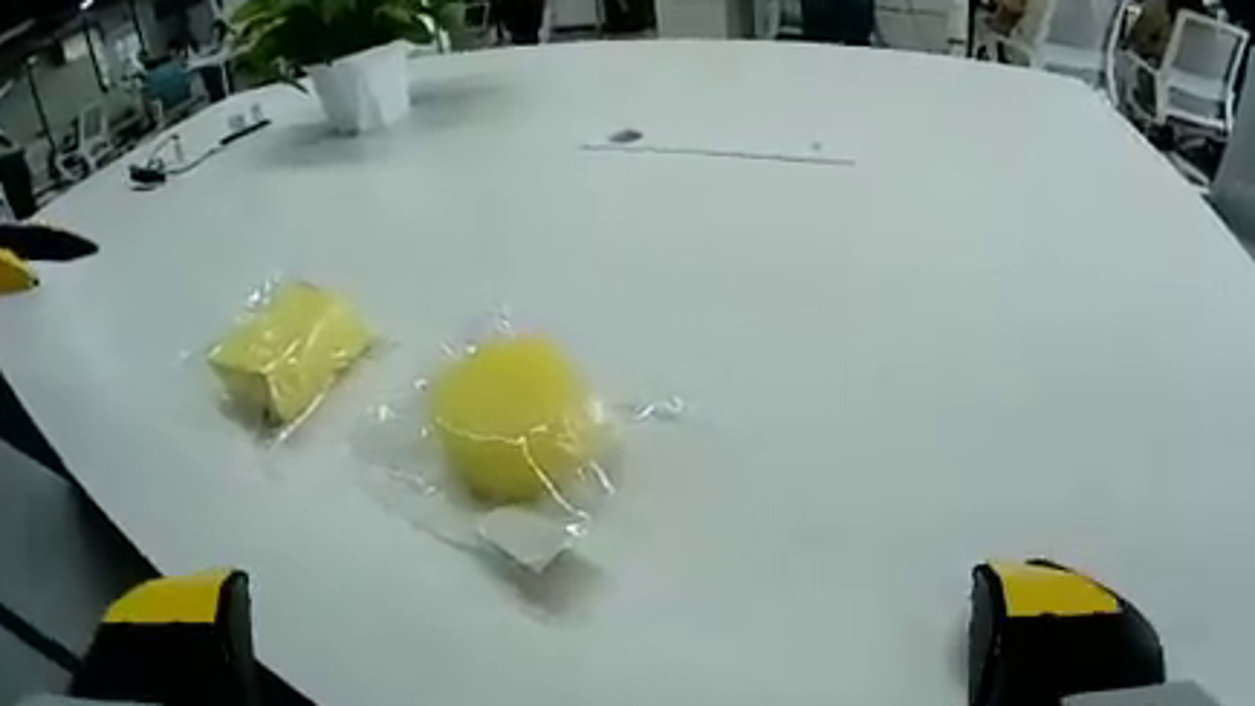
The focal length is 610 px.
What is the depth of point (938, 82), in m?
0.771
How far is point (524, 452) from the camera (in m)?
0.264
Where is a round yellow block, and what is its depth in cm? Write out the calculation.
Location: (513, 415)
Opposite edges: (445, 459), (588, 387)
Size in pixels = sqrt((588 - 445)**2 + (459 - 387)**2) = 160 px
True size ~ 7.8 cm
Depth = focal length * true size / size in pixels = 610 * 7.8 / 160 = 29.7 cm
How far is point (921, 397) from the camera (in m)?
0.297
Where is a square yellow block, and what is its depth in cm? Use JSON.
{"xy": [284, 342], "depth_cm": 34.1}
